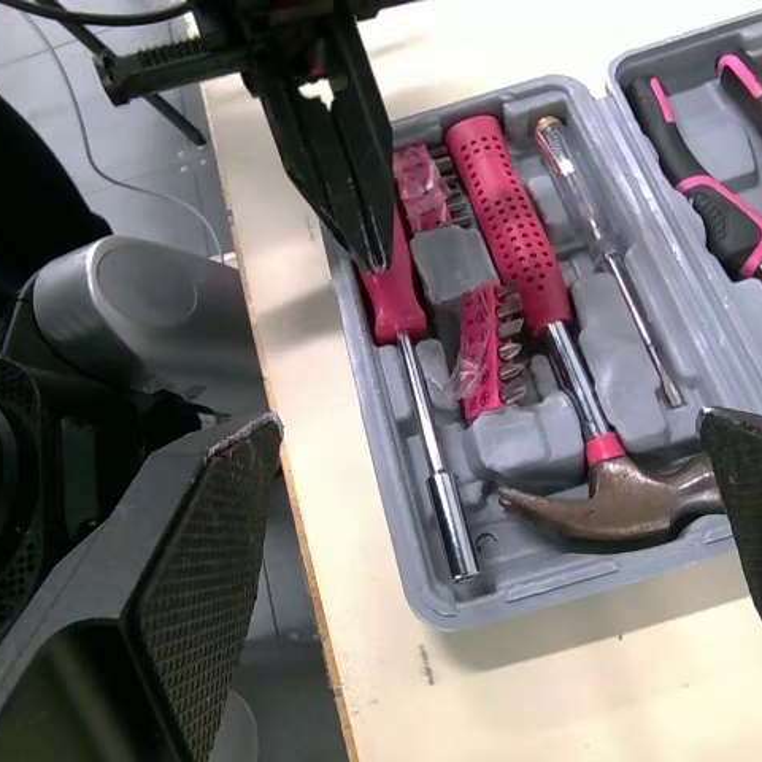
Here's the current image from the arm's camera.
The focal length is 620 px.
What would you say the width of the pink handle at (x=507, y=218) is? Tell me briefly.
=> The real-world width of the pink handle at (x=507, y=218) is close to 2.1 cm.
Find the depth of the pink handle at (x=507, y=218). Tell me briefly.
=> The pink handle at (x=507, y=218) has a depth from the camera of 23.7 cm.
